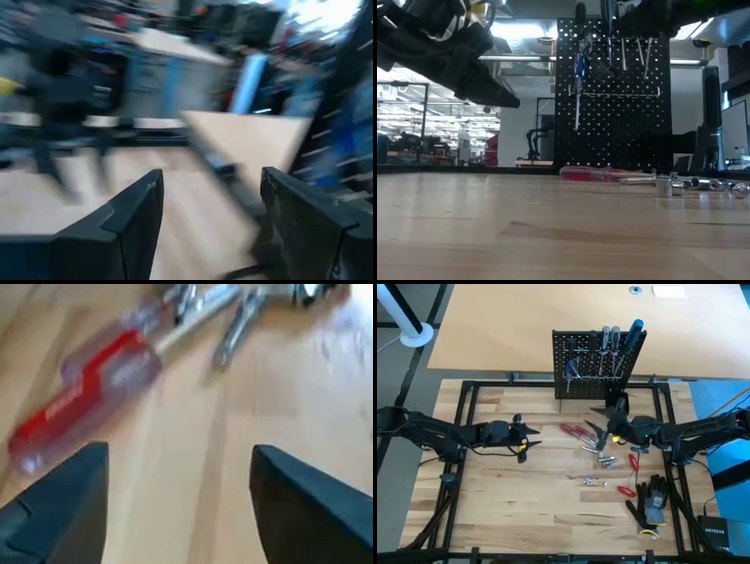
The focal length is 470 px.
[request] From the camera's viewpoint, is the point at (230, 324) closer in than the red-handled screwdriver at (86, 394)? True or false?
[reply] False
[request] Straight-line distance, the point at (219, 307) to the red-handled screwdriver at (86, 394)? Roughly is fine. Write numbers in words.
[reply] Thirteen centimetres
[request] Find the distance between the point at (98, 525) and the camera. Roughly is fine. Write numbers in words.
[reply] Nine centimetres
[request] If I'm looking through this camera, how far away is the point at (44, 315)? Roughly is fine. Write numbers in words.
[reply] Thirty-six centimetres
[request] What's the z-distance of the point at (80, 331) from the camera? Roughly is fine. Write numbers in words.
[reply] Thirty-five centimetres
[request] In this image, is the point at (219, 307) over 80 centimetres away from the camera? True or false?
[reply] False
